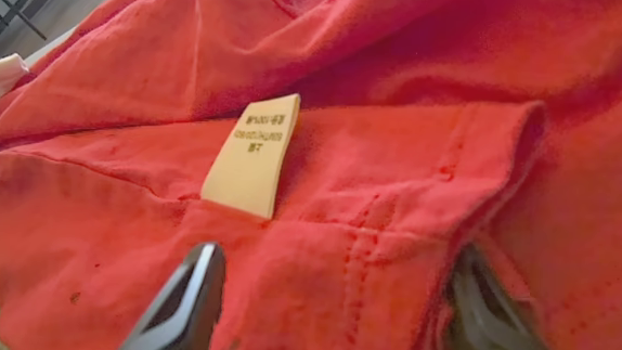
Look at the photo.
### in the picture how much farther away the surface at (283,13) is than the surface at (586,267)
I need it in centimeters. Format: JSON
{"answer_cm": 7.1}

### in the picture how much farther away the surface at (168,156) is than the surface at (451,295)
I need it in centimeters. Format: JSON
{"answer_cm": 7.9}

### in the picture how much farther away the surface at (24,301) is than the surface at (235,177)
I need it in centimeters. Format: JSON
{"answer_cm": 4.2}

